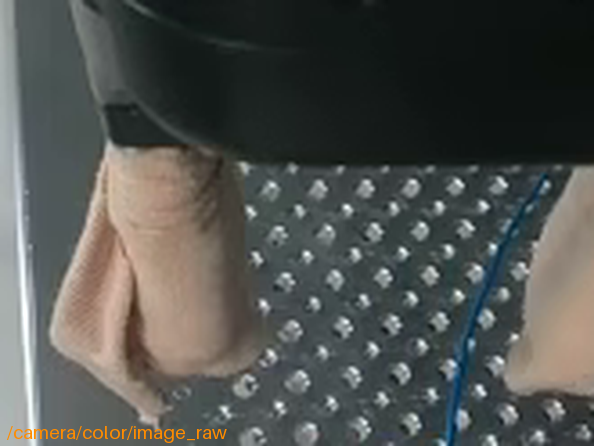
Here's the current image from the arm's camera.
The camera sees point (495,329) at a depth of 42.9 centimetres.
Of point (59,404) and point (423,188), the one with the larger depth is point (423,188).
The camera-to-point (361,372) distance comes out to 40.8 centimetres.
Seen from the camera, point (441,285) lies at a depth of 43.3 centimetres.
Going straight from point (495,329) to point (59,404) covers 17.0 centimetres.
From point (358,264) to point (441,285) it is 3.5 centimetres.
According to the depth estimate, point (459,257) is 44.1 centimetres from the camera.
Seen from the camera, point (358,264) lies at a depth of 42.8 centimetres.
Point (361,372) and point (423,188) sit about 8.7 centimetres from each other.
